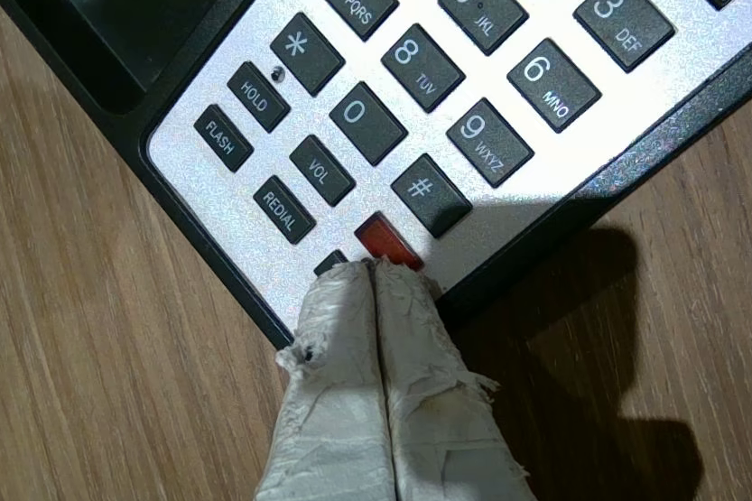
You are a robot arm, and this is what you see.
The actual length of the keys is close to 1.5 cm.
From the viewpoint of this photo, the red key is 12.7 cm away.
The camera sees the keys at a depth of 11.7 cm.
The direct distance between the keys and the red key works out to 3.6 cm.
